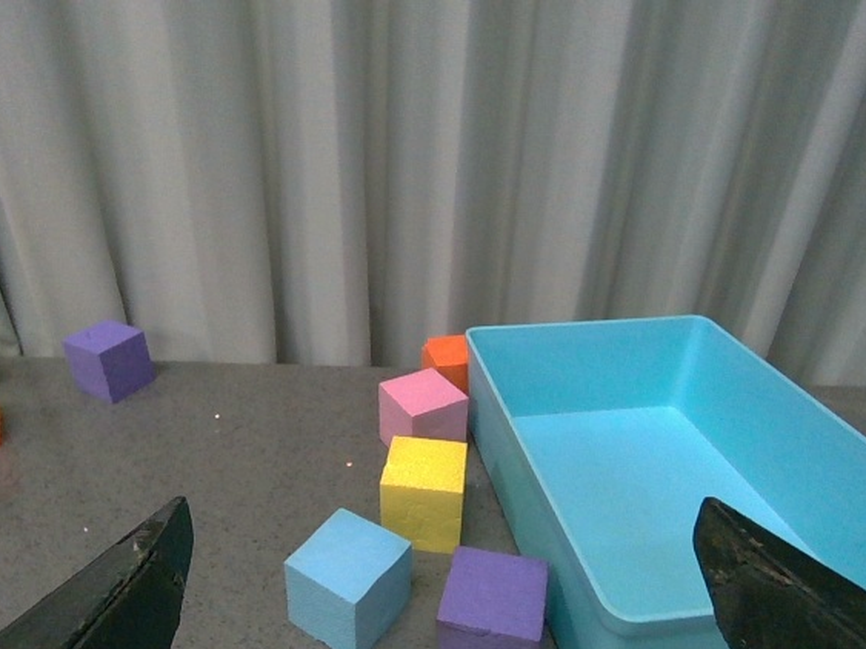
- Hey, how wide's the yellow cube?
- approximately 5.7 cm
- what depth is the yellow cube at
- approximately 43.0 cm
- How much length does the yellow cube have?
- approximately 8.2 cm
